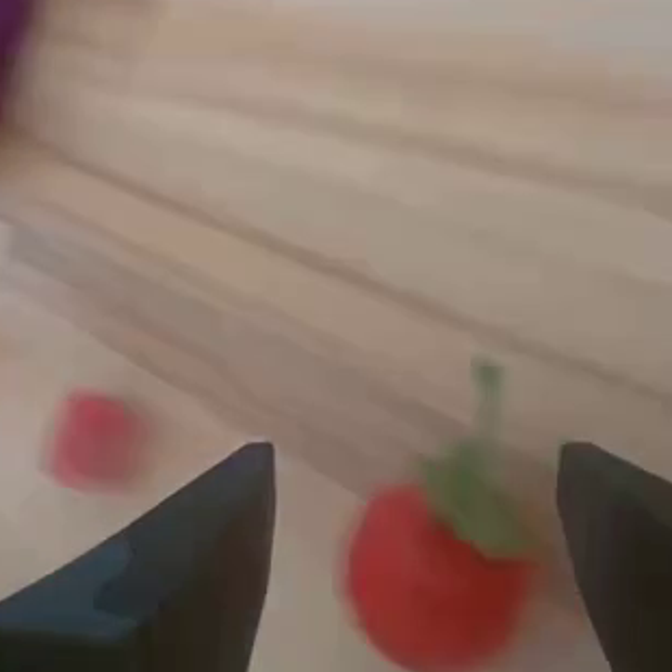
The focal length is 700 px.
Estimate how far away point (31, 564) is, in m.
0.22
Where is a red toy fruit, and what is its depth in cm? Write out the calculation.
Pixel: (441, 569)
Opposite edges: (351, 542), (514, 513)
Apparent size = √((514 − 351)² + (542 − 513)²) = 166 px
Actual size ≈ 3.4 cm
Distance = focal length × actual size ÷ apparent size = 700 × 3.4 ÷ 166 = 14.3 cm
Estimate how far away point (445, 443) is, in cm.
16.9
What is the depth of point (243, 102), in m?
0.22
